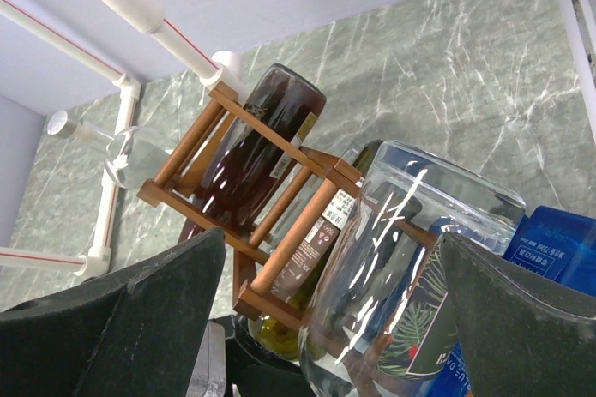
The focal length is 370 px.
Query: From the camera's view, which way would the dark red bottle at (286, 103) have to be slid to move it away from the gripper, left or right?
Result: Left.
Query: From the camera's perspective, if the gripper moves sideways to knock the dark red bottle at (286, 103) aside, is the gripper side farthest from the dark red bottle at (286, 103) its left or right?
Result: Right.
Query: If someone wants to set a spoon beside the blue bottle at (564, 246) on the side opposite the gripper, which side, right or left, in the camera's view should they use?
Result: Right.
Query: From the camera's view, is it false that the blue bottle at (564, 246) is to the right of the gripper?
Result: No.
